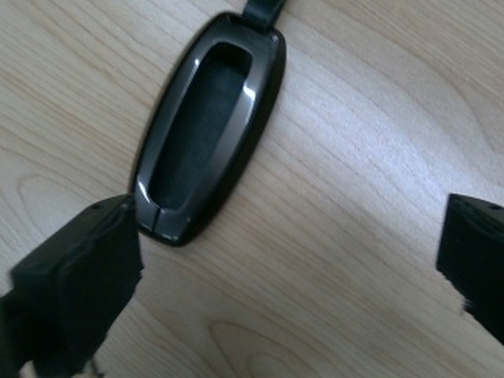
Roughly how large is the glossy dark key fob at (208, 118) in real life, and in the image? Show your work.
Real span ≈ 8.6 cm
Endpoints: (151, 235), (255, 25)
Span in the image = √((255 - 151)² + (235 - 25)²) = 234 px
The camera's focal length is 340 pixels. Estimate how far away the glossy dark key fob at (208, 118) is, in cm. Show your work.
Depth = focal length × real span / span in the image = 340 × 8.6 / 234 = 12.5 cm
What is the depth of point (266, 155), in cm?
13.6
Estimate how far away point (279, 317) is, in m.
0.133
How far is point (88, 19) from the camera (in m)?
0.145
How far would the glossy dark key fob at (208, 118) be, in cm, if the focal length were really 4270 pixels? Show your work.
Depth = focal length × real span / span in the image = 4270 × 8.6 / 234 = 156.9 cm
